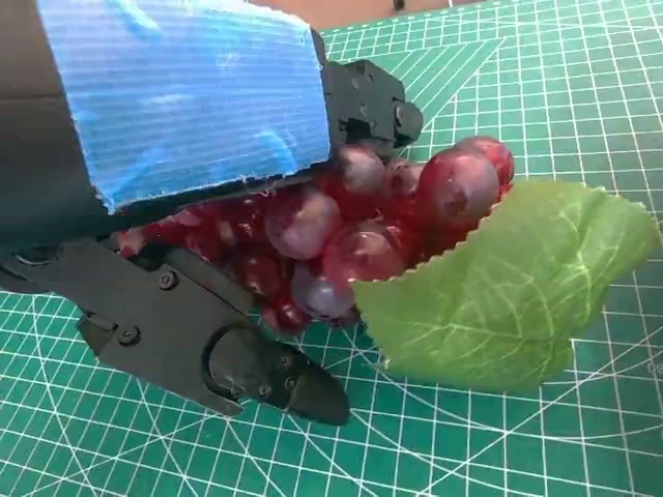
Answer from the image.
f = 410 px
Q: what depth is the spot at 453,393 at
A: 12 centimetres
